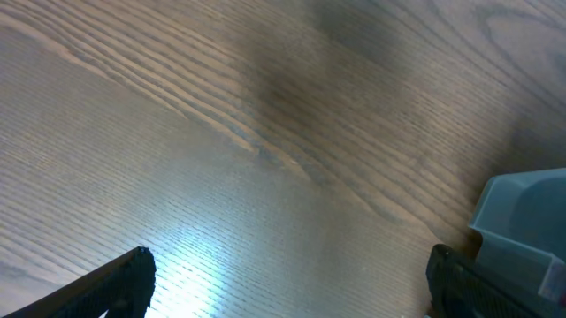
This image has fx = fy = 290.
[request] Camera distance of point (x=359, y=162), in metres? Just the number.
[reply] 0.296
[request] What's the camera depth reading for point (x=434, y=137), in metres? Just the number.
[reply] 0.307
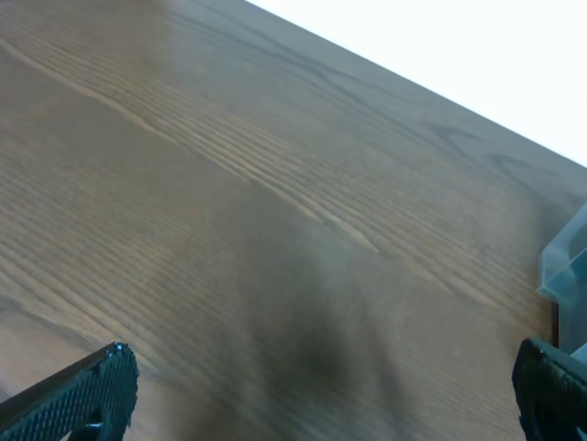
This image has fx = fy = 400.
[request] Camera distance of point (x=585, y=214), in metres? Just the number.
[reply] 0.361
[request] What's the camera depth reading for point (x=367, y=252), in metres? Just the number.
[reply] 0.360
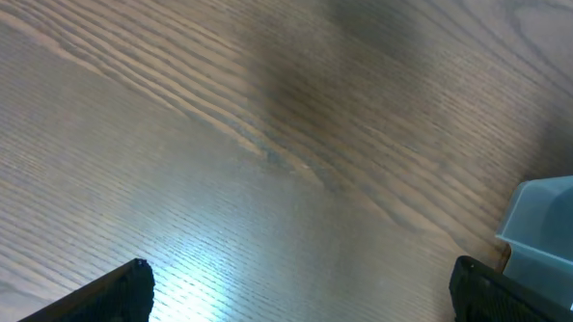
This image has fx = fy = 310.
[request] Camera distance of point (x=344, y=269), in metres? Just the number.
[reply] 0.287
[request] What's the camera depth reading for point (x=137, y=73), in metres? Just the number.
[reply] 0.281
